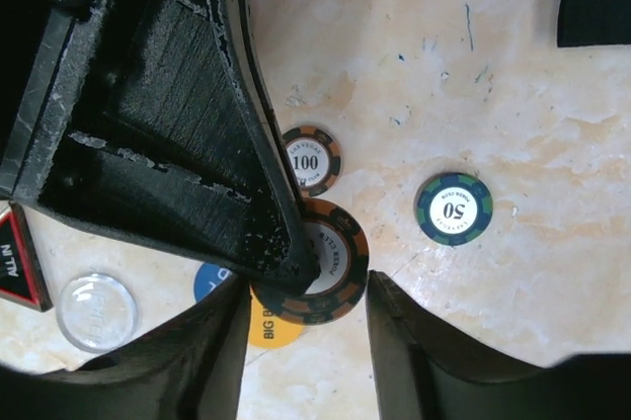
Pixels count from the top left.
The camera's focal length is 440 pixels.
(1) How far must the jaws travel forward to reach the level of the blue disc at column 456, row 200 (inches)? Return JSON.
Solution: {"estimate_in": 3.3}
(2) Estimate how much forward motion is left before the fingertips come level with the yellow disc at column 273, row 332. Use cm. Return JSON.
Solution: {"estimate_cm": 3.5}
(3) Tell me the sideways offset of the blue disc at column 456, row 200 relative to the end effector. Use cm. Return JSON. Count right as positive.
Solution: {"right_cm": 7.8}
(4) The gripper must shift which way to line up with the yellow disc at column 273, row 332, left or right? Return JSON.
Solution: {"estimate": "left"}
